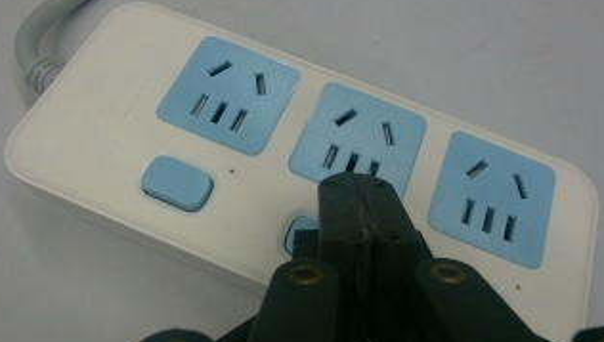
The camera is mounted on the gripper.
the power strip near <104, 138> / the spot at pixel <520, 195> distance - 122 millimeters
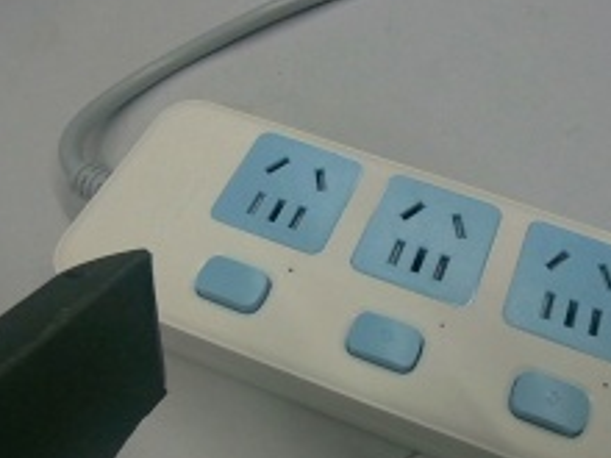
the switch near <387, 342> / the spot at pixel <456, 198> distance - 49 millimeters
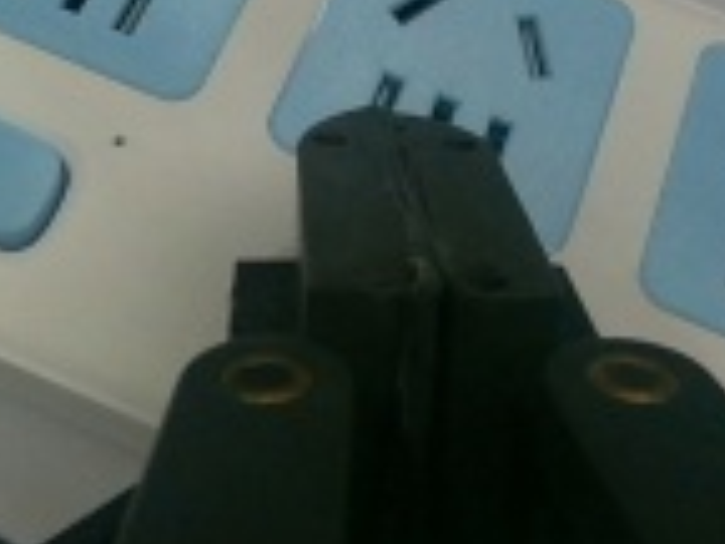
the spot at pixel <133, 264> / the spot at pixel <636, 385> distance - 55 millimeters
